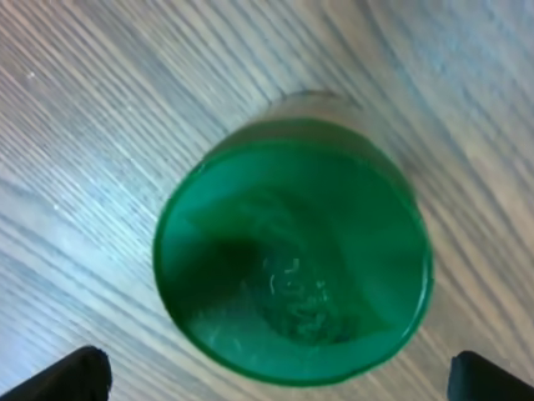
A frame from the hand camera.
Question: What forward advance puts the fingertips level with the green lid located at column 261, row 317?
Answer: 0.6 centimeters

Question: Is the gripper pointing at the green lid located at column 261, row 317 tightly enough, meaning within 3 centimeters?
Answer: yes

